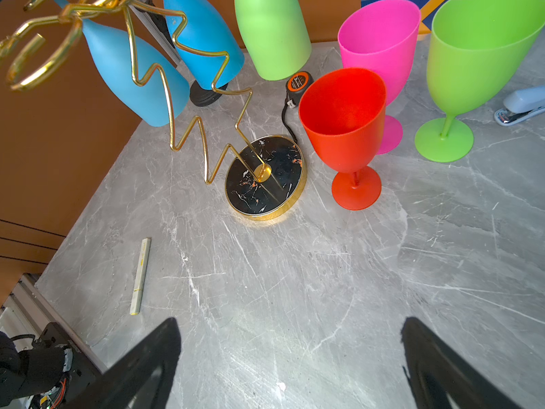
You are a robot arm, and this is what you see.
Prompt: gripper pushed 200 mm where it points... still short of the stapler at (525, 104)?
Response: Yes

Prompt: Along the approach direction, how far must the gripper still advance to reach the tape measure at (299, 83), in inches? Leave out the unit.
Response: 17.0

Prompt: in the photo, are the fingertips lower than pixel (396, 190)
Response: Yes

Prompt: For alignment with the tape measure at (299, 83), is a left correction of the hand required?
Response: No

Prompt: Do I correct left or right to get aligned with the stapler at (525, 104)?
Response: right

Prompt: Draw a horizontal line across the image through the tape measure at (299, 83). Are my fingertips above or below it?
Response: Below

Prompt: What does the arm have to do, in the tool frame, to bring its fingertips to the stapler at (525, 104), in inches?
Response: right: 11.6, up: 2.3, forward: 9.8

